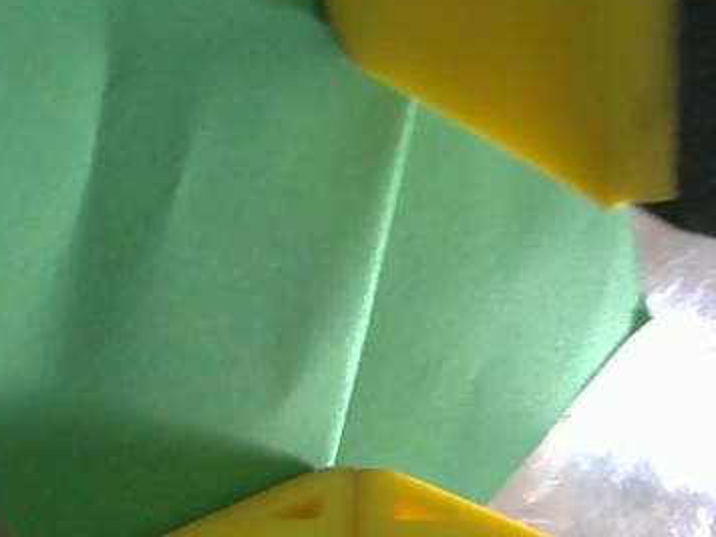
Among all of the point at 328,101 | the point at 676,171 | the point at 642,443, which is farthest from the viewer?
the point at 642,443

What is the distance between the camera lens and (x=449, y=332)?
0.358 feet

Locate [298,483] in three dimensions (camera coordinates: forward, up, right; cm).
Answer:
(8.8, -2.3, -0.6)

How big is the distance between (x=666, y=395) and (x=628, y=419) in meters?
0.01

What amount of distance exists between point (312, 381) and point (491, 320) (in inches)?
1.32

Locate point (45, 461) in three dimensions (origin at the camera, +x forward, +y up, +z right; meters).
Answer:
(0.073, -0.018, -0.029)

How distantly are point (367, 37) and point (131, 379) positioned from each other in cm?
4.1

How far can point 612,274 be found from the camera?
134 mm

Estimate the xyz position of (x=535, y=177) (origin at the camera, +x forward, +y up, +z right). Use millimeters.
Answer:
(113, 13, 26)

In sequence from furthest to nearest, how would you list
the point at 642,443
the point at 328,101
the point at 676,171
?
1. the point at 642,443
2. the point at 328,101
3. the point at 676,171

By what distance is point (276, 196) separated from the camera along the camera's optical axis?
8.3 centimetres

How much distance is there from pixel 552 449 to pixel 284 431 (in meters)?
0.06

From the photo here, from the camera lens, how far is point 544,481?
0.13 meters

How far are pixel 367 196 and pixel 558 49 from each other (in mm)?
35

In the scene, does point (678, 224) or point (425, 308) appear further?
point (425, 308)

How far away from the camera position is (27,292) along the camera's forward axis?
2.68 inches

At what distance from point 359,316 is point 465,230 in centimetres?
2.1

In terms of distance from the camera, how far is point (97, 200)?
7.0cm

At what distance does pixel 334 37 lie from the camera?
8.4cm

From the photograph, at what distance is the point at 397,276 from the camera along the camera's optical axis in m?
0.10

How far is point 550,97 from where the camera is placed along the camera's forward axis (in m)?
0.07

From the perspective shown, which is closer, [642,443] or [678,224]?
[678,224]
